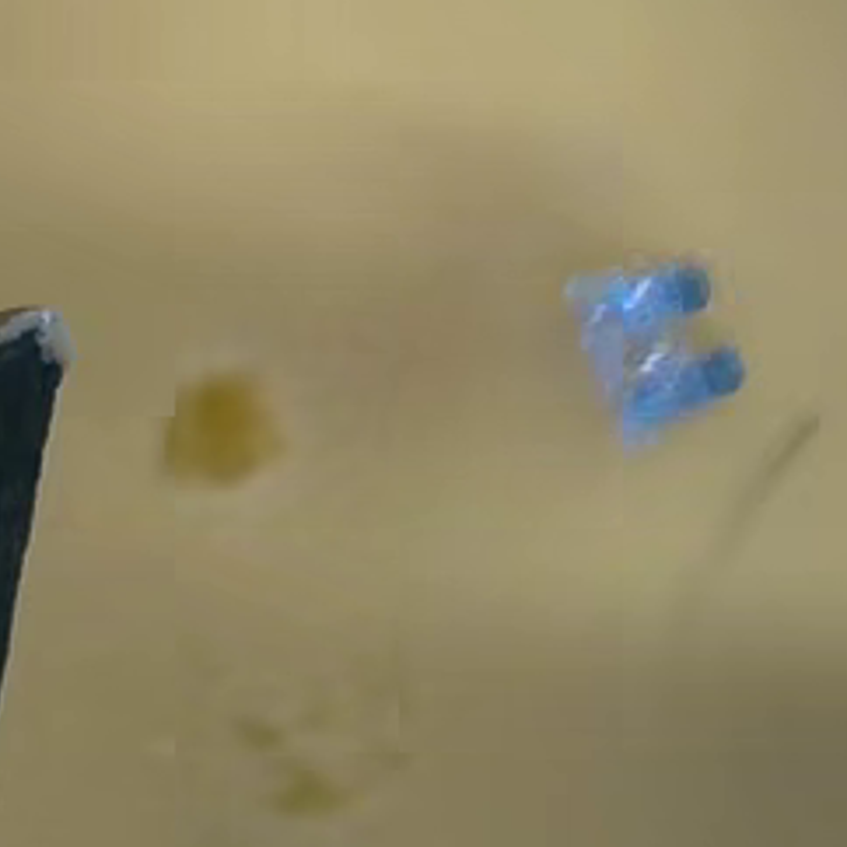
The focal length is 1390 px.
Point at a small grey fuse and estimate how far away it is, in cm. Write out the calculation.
Position in the image: (652, 355)
Endpoints: (630, 273), (686, 416)
Size in the image = sqrt((686 - 630)**2 + (416 - 273)**2) = 154 px
Real size ~ 1.6 cm
Distance from the camera = focal length * real size / size in the image = 1390 * 1.6 / 154 = 14.4 cm
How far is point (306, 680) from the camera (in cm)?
12.1
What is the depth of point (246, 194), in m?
0.131
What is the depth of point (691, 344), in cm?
14.3
